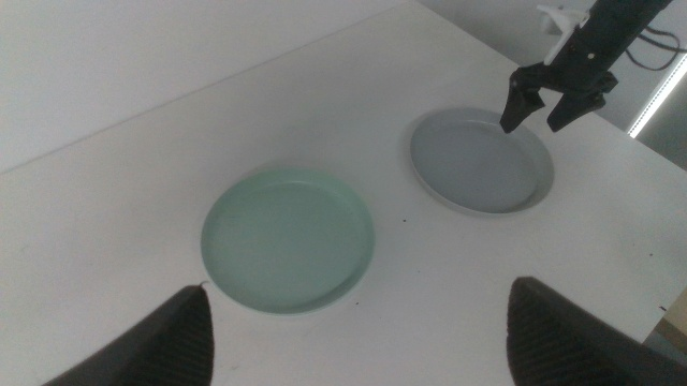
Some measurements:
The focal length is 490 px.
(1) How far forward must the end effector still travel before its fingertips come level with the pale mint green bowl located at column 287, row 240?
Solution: 40.0 cm.
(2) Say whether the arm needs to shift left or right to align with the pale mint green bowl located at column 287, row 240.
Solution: Left.
